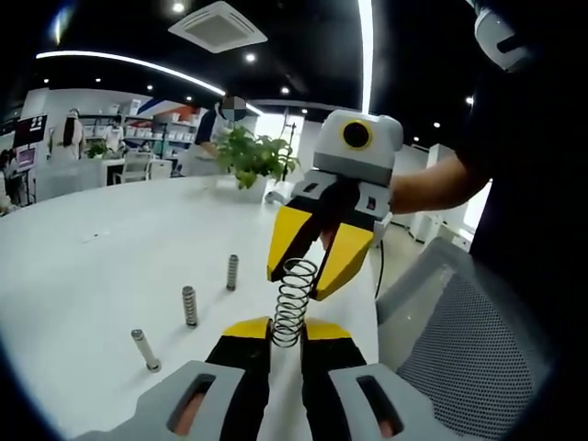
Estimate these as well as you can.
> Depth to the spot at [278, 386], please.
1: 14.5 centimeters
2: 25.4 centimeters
1
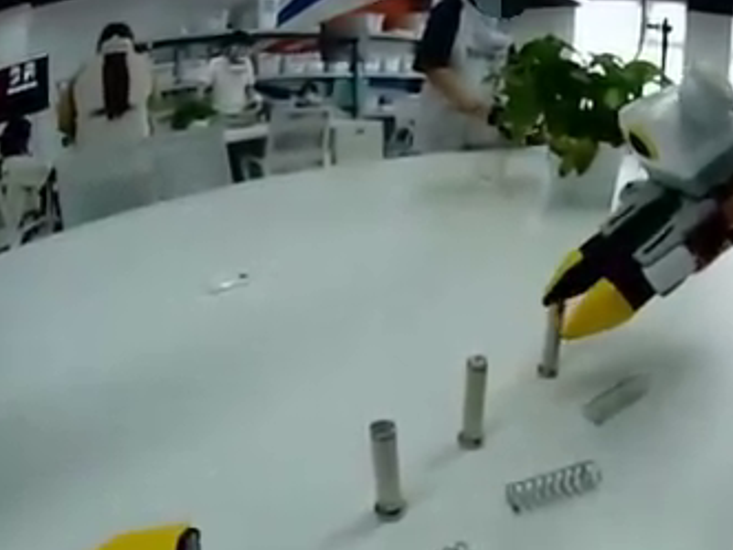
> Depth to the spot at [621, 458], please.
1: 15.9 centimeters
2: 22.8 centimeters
2
